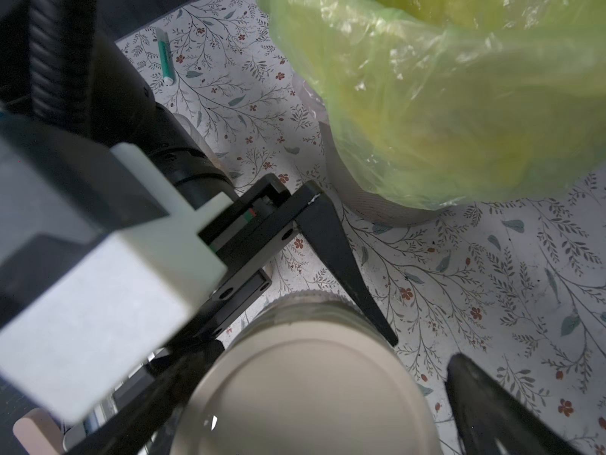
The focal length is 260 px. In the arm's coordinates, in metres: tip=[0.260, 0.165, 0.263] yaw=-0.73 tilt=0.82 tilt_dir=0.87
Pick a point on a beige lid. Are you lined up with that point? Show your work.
Beige lid: at (360, 413)
Going straight down, the gripper lands at: (329, 369)
Error right in the image ≈ 0.010 m
Error up in the image ≈ -0.010 m
Image right, in the arm's axes = (cos(yaw), sin(yaw)) = (cos(-0.73), sin(-0.73)) = (0.745, -0.667)
Image up, in the arm's axes = (-sin(yaw), cos(yaw)) = (0.667, 0.745)
Move = error right × image right + error up × image up = 0.010 × (0.745, -0.667) + (-0.010) × (0.667, 0.745) = (0.001, -0.014) m
New position = tip + move = (0.260, 0.165) + (0.001, -0.014) = (0.261, 0.151) m
Distance to move = √(0.001² + (-0.014)²) = 0.014 m
Lined up (within 0.02 m)? 0.014 < 0.02, so yes
